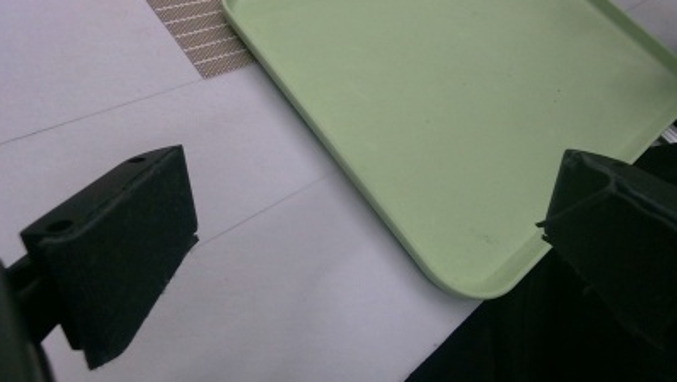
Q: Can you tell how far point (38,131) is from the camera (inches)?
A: 7.2
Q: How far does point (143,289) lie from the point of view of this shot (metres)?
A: 0.073
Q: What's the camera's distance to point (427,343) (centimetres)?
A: 18.0
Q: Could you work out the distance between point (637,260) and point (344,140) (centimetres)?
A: 17.4
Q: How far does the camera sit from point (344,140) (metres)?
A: 0.224
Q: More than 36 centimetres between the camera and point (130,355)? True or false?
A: false
